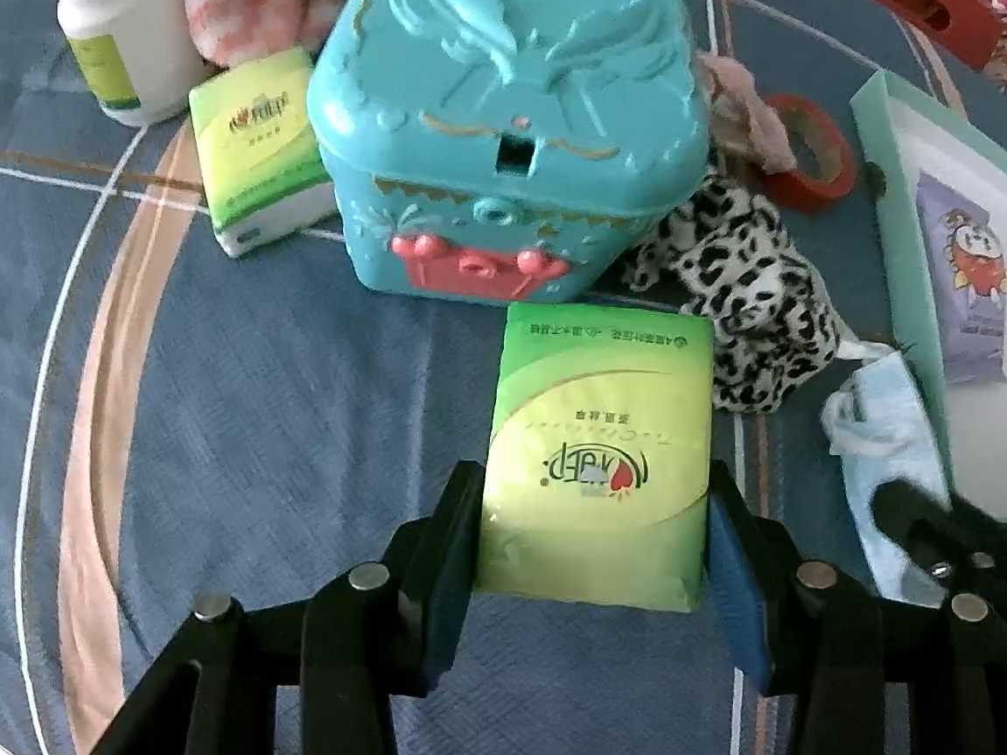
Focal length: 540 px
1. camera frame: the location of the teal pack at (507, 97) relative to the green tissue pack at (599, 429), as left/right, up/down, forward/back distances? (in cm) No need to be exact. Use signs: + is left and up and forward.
(+2, +6, -2)
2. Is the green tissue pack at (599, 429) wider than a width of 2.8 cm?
Yes.
